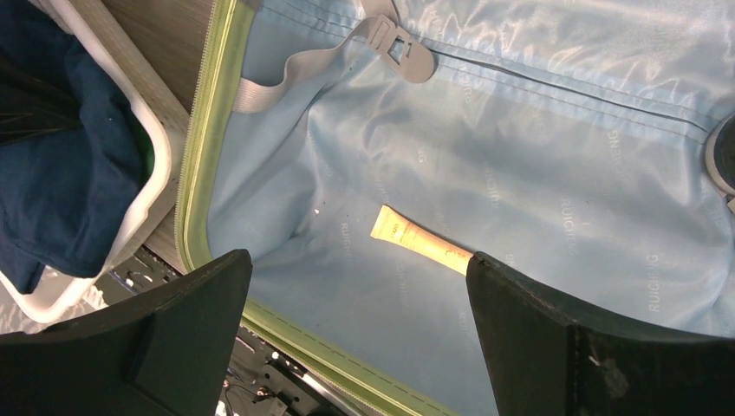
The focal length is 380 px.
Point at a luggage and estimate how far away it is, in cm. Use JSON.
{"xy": [531, 152], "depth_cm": 27.8}
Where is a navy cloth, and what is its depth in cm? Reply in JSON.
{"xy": [69, 169], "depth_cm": 30.1}
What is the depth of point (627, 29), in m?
0.237
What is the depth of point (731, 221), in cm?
23.6
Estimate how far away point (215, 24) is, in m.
0.221
